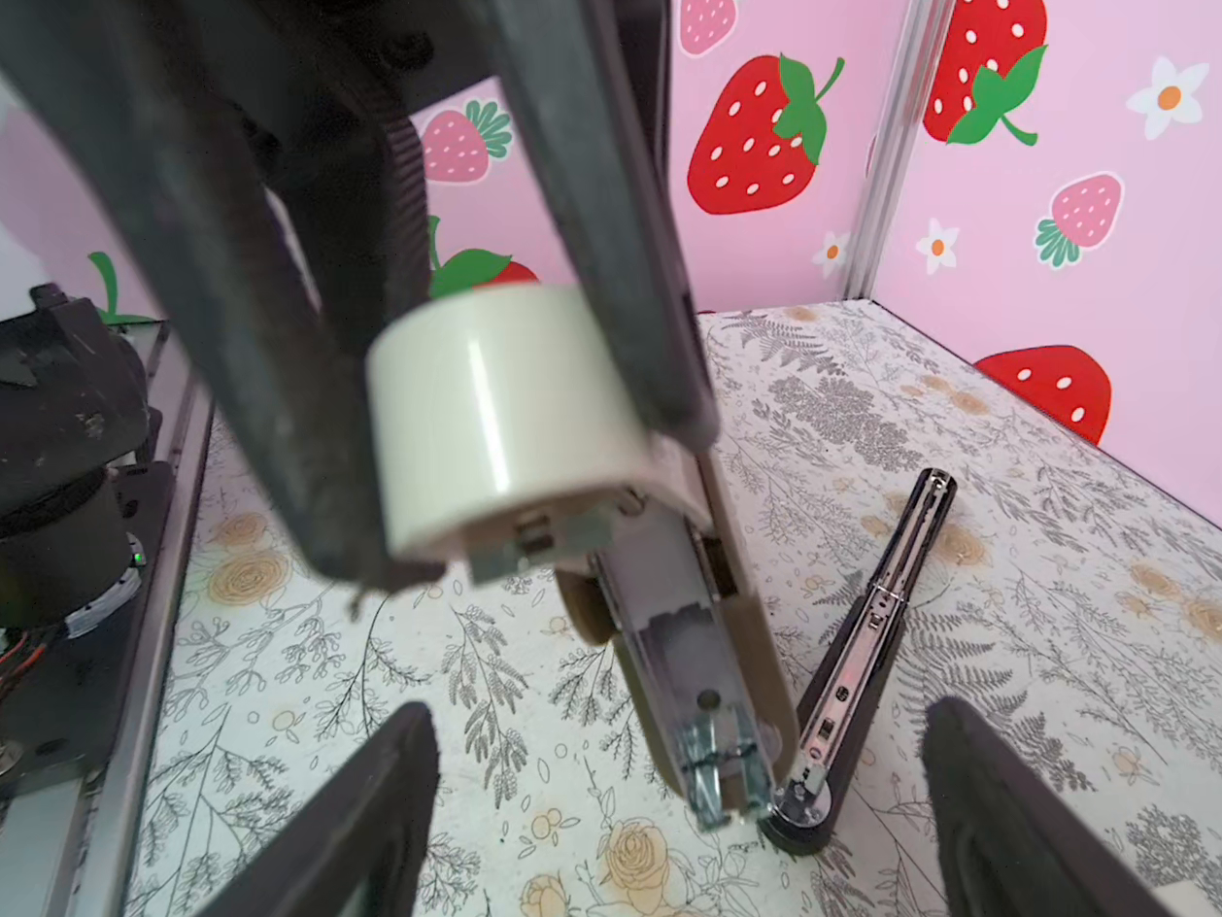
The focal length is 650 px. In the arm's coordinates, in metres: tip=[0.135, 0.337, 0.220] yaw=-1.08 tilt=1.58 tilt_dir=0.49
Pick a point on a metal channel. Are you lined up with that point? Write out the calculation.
Metal channel: pixel (688, 687)
Where the gripper would land, going straight down: below the picture
Gap right in the picture ≈ 0.003 m
Gap up in the picture ≈ 0.012 m
Picture right, in the arm's axes = (cos(yaw), sin(yaw)) = (cos(-1.08), sin(-1.08)) = (0.471, -0.882)
Picture up, in the arm's axes = (-sin(yaw), cos(yaw)) = (0.882, 0.471)
Move = gap right · picture right + gap up · picture up = 0.003 · (0.471, -0.882) + 0.012 · (0.882, 0.471) = (0.012, 0.003) m
Target = tip + move = (0.135, 0.337) + (0.012, 0.003) = (0.147, 0.340) m
Distance to move = √(0.012² + 0.003²) = 0.012 m
Lined up (within 0.02 m)? 0.012 < 0.02, so yes
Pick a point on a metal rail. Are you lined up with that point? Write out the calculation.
Metal rail: pixel (869, 638)
Where the gripper would land, going straight down: below the picture
Gap right in the picture ≈ 0.133 m
Gap up in the picture ≈ 0.194 m
Picture right, in the arm's axes = (cos(yaw), sin(yaw)) = (cos(-1.08), sin(-1.08)) = (0.471, -0.882)
Picture up, in the arm's axes = (-sin(yaw), cos(yaw)) = (0.882, 0.471)
Move = gap right · picture right + gap up · picture up = 0.133 · (0.471, -0.882) + 0.194 · (0.882, 0.471) = (0.234, -0.026) m
Target = tip + move = (0.135, 0.337) + (0.234, -0.026) = (0.369, 0.311) m
Distance to move = √(0.234² + (-0.026)²) = 0.235 m
Lined up (within 0.02 m)? 0.235 ≥ 0.02, so no
